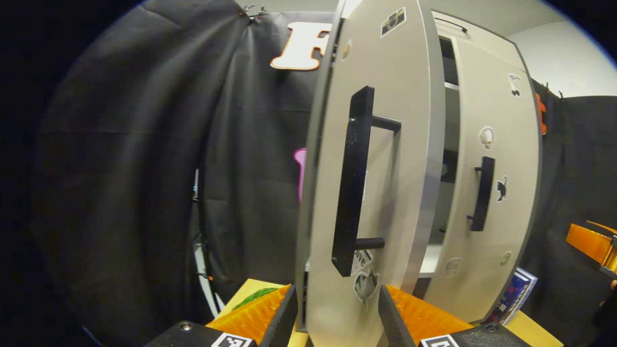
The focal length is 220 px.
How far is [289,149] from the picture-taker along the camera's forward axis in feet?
2.385

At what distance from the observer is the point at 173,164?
1.784ft

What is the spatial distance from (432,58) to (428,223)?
0.132m

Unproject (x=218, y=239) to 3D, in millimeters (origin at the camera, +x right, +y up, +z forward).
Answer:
(-353, -271, 728)

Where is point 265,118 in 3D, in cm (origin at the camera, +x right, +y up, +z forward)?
(-16.0, 22.8, 74.0)

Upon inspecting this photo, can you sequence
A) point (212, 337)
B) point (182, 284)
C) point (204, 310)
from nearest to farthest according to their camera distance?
point (212, 337) < point (182, 284) < point (204, 310)

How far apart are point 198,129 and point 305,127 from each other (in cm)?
36.5

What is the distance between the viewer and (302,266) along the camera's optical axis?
0.362 m

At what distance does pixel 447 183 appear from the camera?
577 millimetres

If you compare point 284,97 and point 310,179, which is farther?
point 284,97

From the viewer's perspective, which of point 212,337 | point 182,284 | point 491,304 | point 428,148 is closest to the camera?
point 212,337

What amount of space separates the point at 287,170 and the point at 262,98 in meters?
0.321

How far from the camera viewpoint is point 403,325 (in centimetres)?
7.0

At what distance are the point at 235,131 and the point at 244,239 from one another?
46.5 centimetres

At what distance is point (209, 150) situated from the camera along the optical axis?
0.698 m

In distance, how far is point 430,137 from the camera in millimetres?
112

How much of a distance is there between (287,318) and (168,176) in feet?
1.962

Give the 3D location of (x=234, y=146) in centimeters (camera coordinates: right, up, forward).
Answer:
(-27.1, 11.7, 74.1)

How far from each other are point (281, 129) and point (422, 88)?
641 mm

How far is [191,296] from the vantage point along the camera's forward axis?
24.15 inches

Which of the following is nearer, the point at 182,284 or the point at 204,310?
the point at 182,284

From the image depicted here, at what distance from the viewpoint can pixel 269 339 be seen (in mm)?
65

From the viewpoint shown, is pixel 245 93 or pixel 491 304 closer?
pixel 491 304
